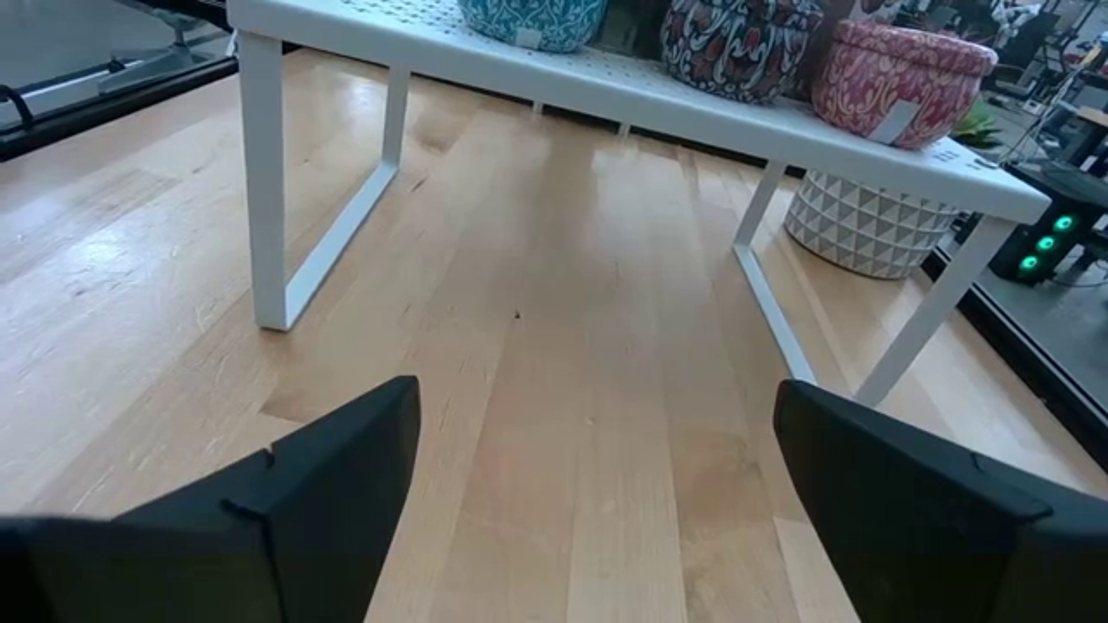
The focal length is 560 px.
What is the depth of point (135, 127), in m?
0.420
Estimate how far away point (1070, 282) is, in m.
3.287
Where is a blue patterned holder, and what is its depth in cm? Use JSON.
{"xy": [513, 26], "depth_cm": 21.1}
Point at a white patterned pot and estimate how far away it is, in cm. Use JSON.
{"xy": [871, 227], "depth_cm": 47.9}
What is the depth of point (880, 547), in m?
0.078
